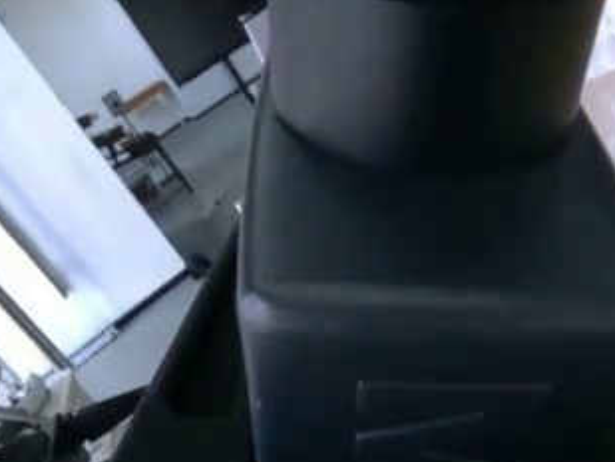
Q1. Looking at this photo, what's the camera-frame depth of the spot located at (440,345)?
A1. Seen from the camera, the spot located at (440,345) lies at a depth of 0.06 meters.

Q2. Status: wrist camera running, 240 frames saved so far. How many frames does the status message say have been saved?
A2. The status message says 240 frames have been saved.

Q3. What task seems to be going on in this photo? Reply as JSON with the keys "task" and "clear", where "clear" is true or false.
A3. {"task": "unknown", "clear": false}

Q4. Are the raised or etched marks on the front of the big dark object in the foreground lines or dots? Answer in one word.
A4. Lines

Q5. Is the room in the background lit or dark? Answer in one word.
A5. Lit

